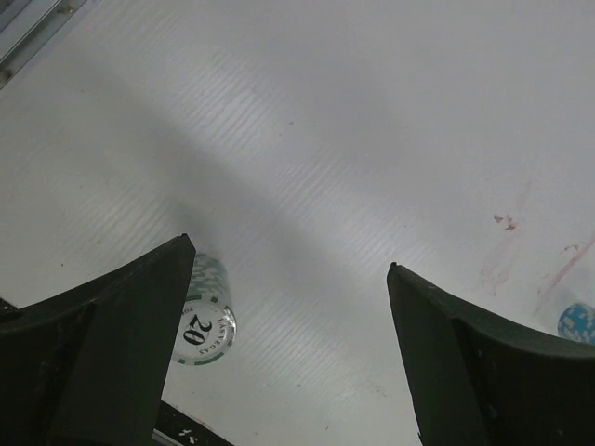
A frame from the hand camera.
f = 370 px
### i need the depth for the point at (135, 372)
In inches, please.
4.0

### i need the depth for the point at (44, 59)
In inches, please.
8.0

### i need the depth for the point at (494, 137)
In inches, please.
11.1

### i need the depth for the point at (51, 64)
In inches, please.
8.0

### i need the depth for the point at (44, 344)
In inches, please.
2.6

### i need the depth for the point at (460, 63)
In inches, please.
10.4

